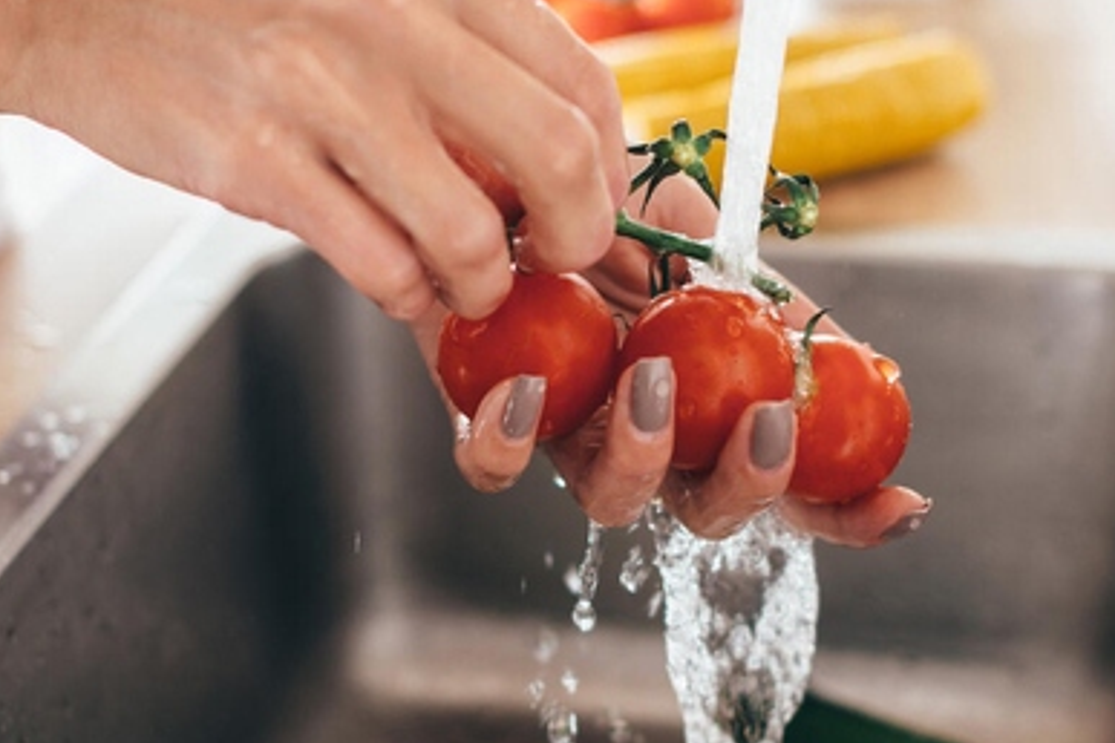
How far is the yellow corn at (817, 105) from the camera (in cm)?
119.2
